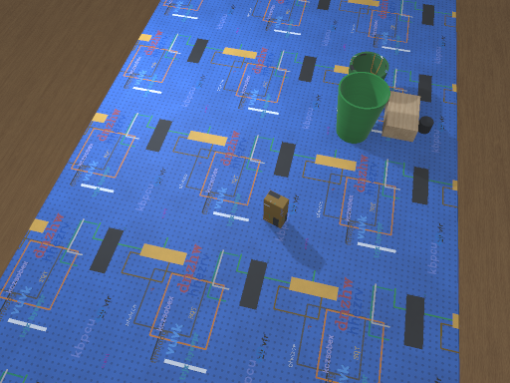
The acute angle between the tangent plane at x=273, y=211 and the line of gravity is 0°.
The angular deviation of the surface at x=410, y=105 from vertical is 90°.
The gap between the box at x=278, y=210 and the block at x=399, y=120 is 257 mm.
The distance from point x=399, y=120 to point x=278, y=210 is 306 mm.
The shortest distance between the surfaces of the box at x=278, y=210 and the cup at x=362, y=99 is 192 mm.
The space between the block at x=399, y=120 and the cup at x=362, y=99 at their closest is 20 mm.
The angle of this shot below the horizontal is 58°.
